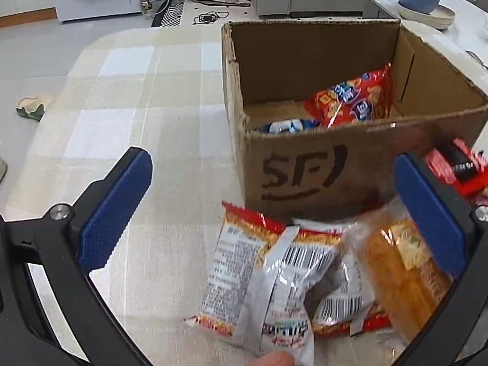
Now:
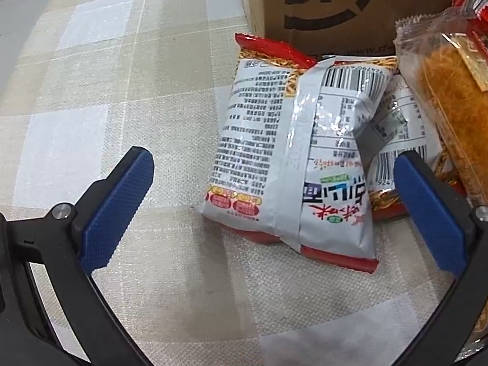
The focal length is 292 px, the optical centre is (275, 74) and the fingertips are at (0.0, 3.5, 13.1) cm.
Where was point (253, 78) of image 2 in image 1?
[233, 245]
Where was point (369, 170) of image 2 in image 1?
[316, 309]
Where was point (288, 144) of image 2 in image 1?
[254, 299]
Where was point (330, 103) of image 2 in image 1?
[286, 275]
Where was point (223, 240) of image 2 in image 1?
[207, 341]
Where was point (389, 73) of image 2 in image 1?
[336, 250]
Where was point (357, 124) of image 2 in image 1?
[304, 291]
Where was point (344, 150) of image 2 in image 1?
[292, 308]
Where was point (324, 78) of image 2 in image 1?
[285, 255]
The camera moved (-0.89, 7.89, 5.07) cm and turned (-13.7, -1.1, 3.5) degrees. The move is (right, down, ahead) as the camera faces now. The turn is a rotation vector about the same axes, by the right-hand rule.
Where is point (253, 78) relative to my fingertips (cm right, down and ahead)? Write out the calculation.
Same point in image 1: (233, 245)
Lens distortion: too large to triangulate
Depth by eye ≈ 18.1 cm
Right of the camera = (x − centre x) × depth / focal length = (253 − 275) × 18.1 / 292 = -1.4 cm
Down from the camera = (y − centre y) × depth / focal length = (78 − 74) × 18.1 / 292 = 0.2 cm
From the fingertips = (right, down, depth) − fingertips = (-1.4, 0.2, 18.1) − (0.0, 3.5, 13.1) = (-1.4, -3.3, 5.0) cm
Would closing now pinch that exact spot? no
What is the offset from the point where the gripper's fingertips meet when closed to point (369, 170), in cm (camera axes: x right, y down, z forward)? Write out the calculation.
Same point in image 1: (316, 309)
Lens distortion: too large to triangulate
Depth by eye ≈ 15.7 cm
Right of the camera ≈ 5.5 cm
Down from the camera ≈ 5.6 cm
From the fingertips = (right, down, depth) − fingertips = (5.5, 5.6, 15.7) − (0.0, 3.5, 13.1) = (5.5, 2.1, 2.6) cm
Would closing now pinch that exact spot? no
